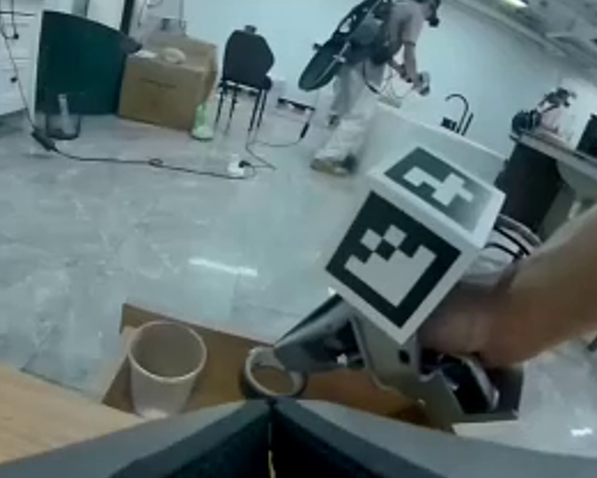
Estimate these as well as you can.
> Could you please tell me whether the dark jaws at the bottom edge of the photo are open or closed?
They look closed.
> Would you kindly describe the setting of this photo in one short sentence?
It is an indoor room with a shiny, grey marble-patterned floor and pale walls.
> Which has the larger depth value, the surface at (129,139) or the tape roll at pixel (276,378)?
the surface at (129,139)
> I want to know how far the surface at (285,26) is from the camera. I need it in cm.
450.3 cm
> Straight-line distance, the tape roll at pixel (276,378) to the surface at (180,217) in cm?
114.0 cm
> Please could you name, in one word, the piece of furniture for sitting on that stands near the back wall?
Chair
